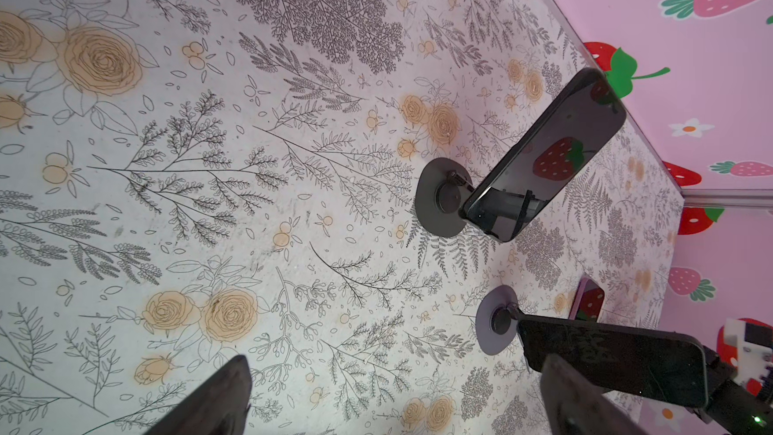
### Find the gripper displacement, left-right and up-down in the camera view, that aligns it with the dark phone seen at x=584, y=117.
A. left: 5.8 inches, up: 1.4 inches B. left: 5.8 inches, down: 1.4 inches C. right: 5.8 inches, up: 1.4 inches D. right: 5.8 inches, down: 1.4 inches
C

### With 3.4 inches more along my pointing direction, would I still be short of the dark phone seen at x=584, y=117?
A. No B. Yes
B

### How far should the hand move laterally to line up with the round-based stand seen at x=493, y=320?
A. left: 4.6 inches B. right: 4.6 inches
B

